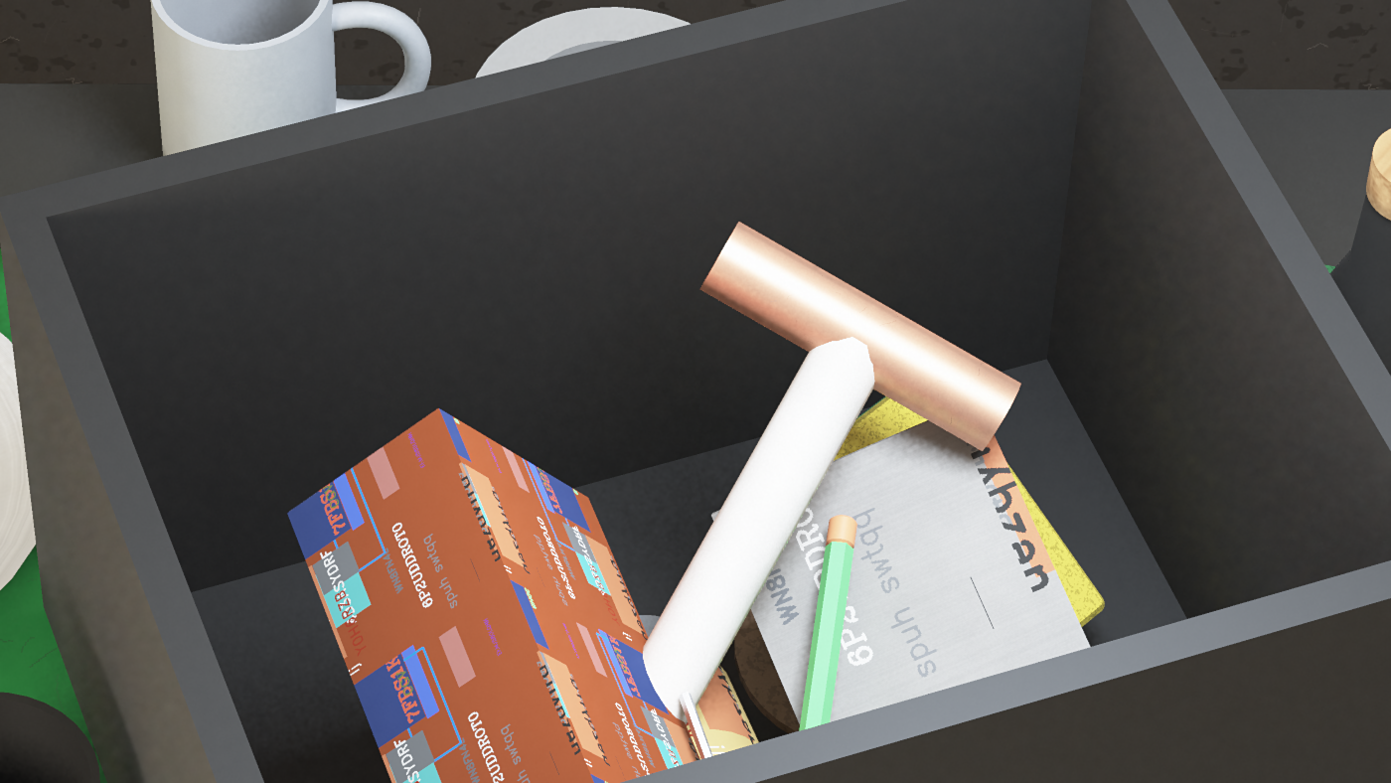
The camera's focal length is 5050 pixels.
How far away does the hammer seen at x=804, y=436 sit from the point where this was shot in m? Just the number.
1.69
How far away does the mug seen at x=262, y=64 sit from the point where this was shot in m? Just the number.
1.88
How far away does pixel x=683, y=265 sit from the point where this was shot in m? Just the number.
1.78
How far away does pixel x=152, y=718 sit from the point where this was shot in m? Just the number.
1.61
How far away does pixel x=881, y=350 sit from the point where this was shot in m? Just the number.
1.70
